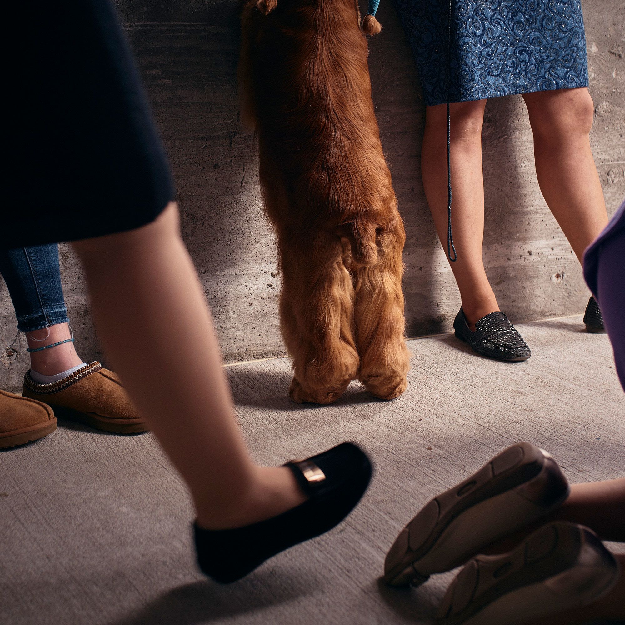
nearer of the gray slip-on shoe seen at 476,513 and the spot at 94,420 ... gray slip-on shoe seen at 476,513
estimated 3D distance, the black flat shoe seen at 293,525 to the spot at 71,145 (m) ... 0.45
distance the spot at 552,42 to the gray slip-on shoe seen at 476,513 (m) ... 1.22
